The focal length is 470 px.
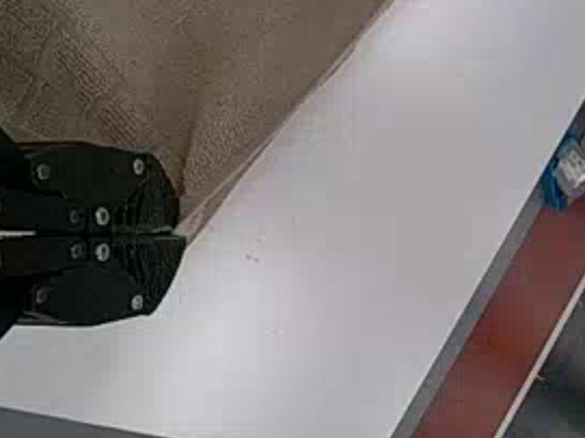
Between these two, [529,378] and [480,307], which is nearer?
[480,307]

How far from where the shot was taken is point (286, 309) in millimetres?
353

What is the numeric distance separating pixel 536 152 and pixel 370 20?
282 mm

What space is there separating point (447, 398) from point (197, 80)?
222.8cm

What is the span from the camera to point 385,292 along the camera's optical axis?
0.410m

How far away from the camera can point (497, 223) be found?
479 mm

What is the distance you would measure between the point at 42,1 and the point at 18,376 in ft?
0.622

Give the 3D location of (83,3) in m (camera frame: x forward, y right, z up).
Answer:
(0.223, -0.093, 0.097)

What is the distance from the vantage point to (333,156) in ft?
1.110

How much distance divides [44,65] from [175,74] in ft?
0.191

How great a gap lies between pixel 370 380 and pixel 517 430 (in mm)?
2887

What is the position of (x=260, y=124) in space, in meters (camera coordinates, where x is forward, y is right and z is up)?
(0.280, -0.018, 0.056)

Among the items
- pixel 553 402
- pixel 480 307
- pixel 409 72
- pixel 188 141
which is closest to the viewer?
pixel 188 141

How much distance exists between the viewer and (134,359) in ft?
0.979

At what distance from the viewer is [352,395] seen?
425 millimetres

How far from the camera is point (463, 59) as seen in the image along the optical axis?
0.383 m

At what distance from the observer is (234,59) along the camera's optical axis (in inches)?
10.32

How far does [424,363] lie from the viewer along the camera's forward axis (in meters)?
0.475

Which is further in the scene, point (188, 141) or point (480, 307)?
point (480, 307)

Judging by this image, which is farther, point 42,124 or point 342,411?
point 342,411

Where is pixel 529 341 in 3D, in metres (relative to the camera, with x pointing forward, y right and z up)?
(2.464, 1.323, -0.686)

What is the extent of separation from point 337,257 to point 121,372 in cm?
16.9

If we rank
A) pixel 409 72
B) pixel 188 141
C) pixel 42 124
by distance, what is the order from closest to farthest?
pixel 42 124 < pixel 188 141 < pixel 409 72
